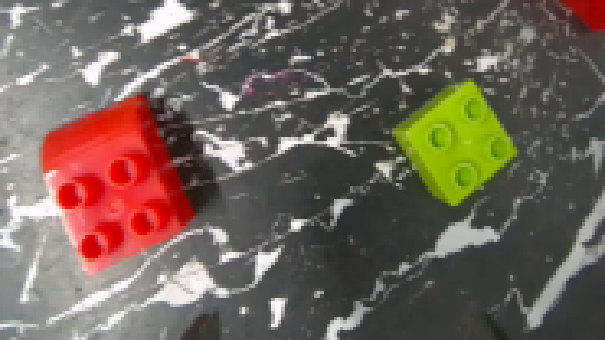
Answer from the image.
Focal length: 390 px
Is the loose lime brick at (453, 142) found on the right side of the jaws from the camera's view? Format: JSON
{"estimate": true}
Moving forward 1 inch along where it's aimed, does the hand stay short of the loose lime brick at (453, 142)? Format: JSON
{"estimate": true}
